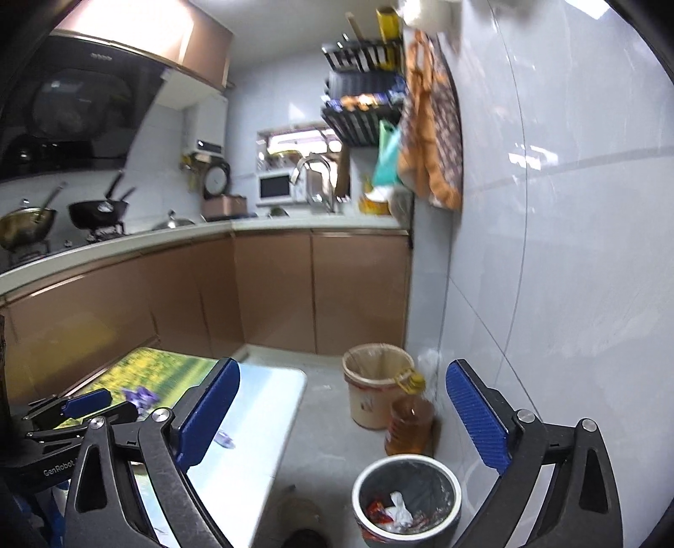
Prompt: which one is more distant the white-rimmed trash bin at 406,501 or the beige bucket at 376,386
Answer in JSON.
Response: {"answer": "beige bucket"}

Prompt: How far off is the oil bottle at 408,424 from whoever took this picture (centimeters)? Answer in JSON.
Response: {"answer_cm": 72.3}

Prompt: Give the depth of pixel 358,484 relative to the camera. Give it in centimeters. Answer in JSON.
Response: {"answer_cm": 46.6}

